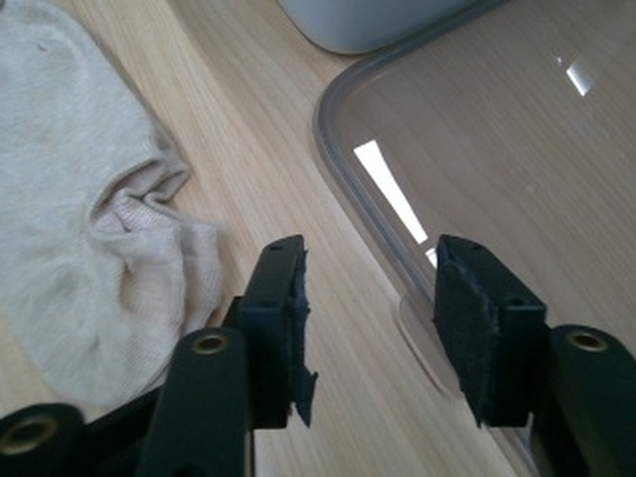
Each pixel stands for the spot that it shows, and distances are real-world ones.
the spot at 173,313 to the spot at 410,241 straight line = 0.098 m
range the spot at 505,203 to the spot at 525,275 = 0.031 m
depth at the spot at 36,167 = 0.191 m
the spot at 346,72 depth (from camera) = 0.195 m
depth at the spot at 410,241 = 0.174 m
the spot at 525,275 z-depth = 0.168 m
